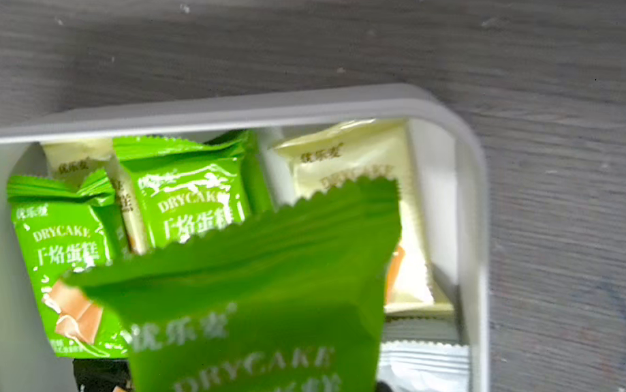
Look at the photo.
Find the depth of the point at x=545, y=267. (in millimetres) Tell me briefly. The camera is 189 mm from the point at x=545, y=267.
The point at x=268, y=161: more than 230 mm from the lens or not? no
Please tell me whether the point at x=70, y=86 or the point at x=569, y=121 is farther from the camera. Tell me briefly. The more distant is the point at x=70, y=86.
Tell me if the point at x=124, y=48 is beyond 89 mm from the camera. yes
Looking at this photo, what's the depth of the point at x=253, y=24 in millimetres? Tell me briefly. About 179 mm.
